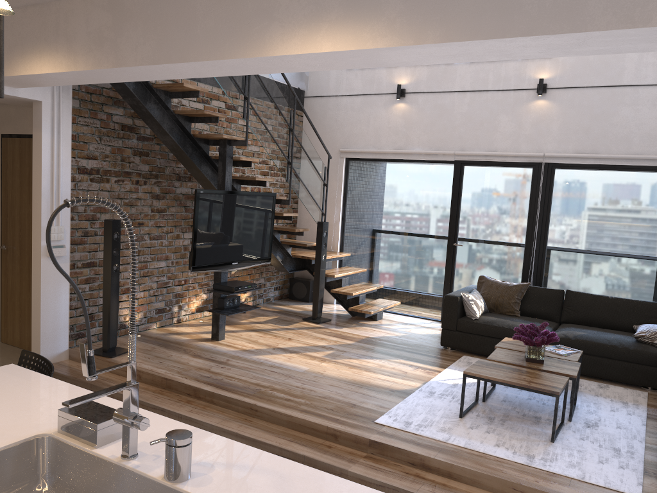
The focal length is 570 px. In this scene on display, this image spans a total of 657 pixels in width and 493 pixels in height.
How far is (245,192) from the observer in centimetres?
558

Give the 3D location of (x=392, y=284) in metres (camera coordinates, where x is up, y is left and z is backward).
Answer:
(-0.38, -0.85, -7.60)

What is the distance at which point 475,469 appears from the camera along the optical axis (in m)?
3.35

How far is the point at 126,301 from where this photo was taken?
568 cm

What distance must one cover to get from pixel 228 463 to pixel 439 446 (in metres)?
2.19

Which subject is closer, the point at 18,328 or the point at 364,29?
the point at 364,29

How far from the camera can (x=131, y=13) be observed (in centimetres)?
331

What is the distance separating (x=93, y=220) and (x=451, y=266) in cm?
420

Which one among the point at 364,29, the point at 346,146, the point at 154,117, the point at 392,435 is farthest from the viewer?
the point at 346,146

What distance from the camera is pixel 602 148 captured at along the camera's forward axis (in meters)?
6.18

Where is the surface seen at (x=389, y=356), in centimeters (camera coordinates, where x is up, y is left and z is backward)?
(-99, -60, -558)

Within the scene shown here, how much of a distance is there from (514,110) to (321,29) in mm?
4539

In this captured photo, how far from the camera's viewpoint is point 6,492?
1801 millimetres

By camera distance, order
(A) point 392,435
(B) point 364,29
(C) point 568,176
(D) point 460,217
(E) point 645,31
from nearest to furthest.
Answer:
(E) point 645,31 → (B) point 364,29 → (A) point 392,435 → (C) point 568,176 → (D) point 460,217

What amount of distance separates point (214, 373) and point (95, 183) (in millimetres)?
2082

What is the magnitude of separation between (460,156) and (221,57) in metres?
4.51

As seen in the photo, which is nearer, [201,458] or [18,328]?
[201,458]

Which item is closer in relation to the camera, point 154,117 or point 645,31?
point 645,31

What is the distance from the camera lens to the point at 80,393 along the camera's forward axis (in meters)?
2.28

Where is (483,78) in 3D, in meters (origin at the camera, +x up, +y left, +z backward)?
(2.10, -1.84, -6.76)

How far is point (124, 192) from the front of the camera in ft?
18.1

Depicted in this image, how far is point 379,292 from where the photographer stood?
7.71 m

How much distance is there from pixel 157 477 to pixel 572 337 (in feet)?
15.2
